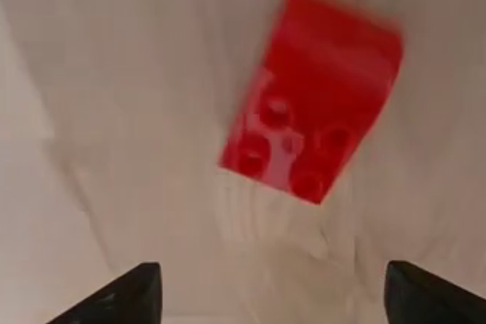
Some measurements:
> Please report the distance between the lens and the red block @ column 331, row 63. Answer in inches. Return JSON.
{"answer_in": 4.6}
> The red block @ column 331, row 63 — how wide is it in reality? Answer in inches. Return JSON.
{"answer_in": 1.2}
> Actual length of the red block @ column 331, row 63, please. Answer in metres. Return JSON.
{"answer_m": 0.049}
